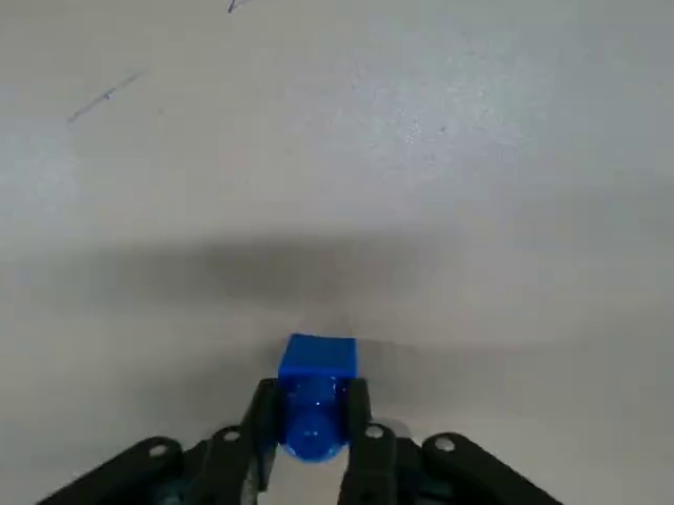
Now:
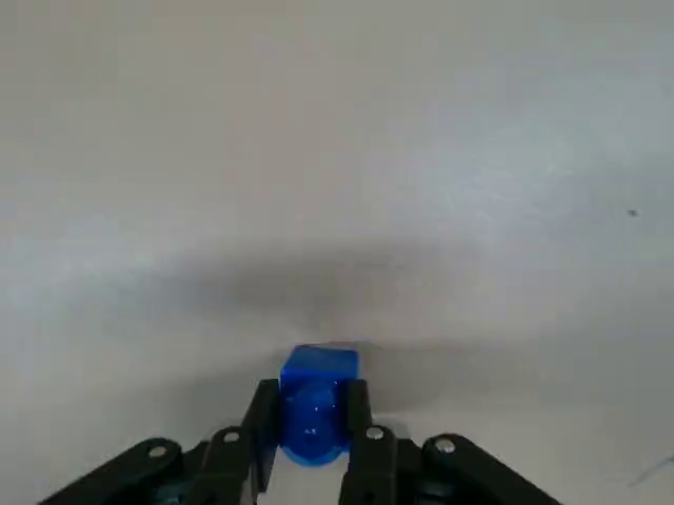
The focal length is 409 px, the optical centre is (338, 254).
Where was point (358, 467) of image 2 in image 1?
on the gripper
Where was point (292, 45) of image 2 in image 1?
out of view
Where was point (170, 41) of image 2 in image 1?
out of view
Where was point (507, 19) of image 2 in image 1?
out of view
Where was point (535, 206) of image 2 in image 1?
out of view
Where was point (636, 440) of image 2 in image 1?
[54, 66]
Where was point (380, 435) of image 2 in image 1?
on the gripper
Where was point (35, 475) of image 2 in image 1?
out of view
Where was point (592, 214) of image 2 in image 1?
out of view
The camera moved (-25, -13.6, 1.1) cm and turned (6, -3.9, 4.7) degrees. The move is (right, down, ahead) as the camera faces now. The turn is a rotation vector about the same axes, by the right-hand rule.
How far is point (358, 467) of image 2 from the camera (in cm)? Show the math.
Same point in image 1: it moves with the camera, so can't triangulate
Depth by eye ≈ 9.1 cm
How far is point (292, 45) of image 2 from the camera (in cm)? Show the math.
Same point in image 1: out of view, so can't triangulate
Depth by eye ≈ 18.7 cm
